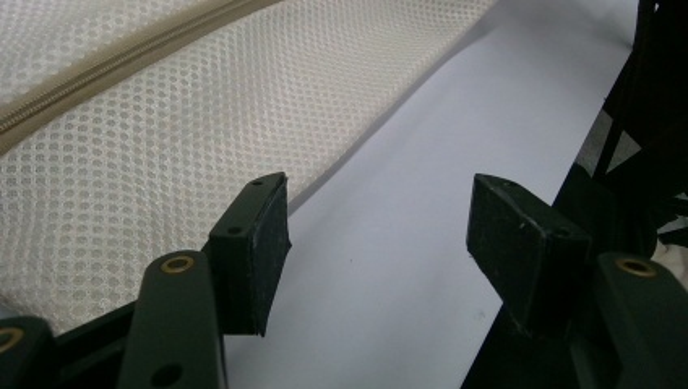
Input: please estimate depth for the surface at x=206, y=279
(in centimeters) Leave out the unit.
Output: 6.5
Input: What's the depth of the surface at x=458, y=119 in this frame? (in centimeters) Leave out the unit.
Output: 21.0
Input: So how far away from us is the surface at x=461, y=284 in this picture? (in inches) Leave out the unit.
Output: 6.7
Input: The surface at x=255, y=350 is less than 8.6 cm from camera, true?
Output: nope
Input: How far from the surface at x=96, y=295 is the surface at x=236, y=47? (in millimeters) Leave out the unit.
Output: 122
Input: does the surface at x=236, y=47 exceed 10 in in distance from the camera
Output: nope
